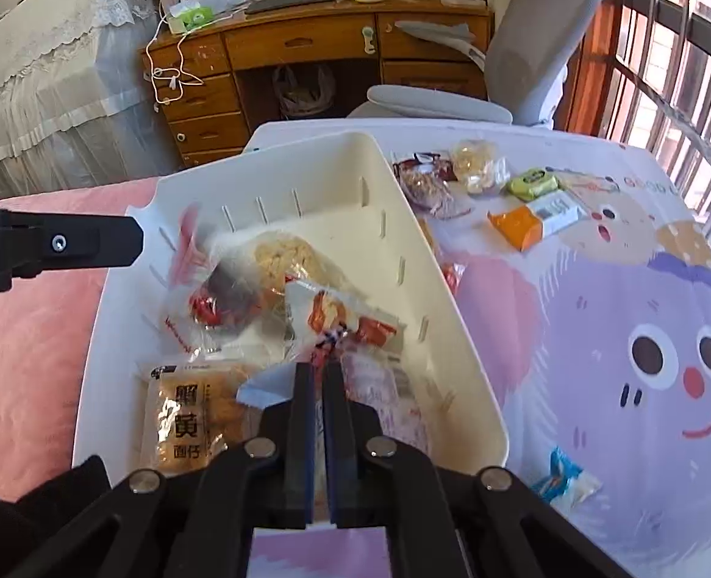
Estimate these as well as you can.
Operator: Which is the far one, the yellow snack pack at <186, 423> or the spot at pixel <377, 486>?
Robot: The yellow snack pack at <186, 423>
Operator: Based on this photo, what's the distance between the spot at pixel <308, 206> and the white bin at <437, 286>?
Robot: 20.9 cm
